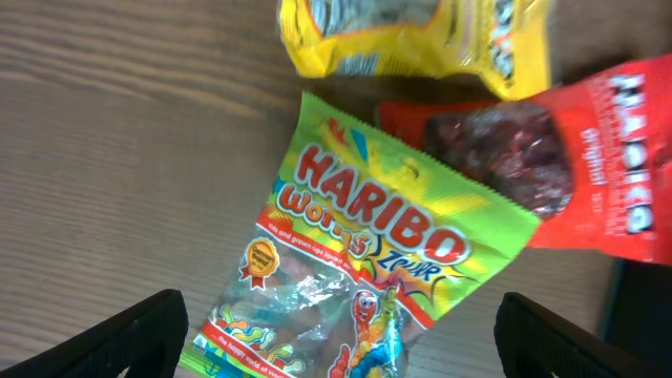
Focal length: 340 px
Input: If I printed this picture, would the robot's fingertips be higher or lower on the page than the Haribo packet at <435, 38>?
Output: Lower.
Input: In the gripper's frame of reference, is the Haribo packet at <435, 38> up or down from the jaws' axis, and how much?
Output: 65 millimeters up.
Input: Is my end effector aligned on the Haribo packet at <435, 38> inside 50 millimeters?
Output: No.
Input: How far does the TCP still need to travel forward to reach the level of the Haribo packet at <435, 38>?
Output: 129 millimeters.
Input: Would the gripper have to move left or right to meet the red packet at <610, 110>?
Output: Right.
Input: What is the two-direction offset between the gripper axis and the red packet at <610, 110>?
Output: 151 millimeters right and 29 millimeters up.
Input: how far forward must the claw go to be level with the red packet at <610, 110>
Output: 117 millimeters.
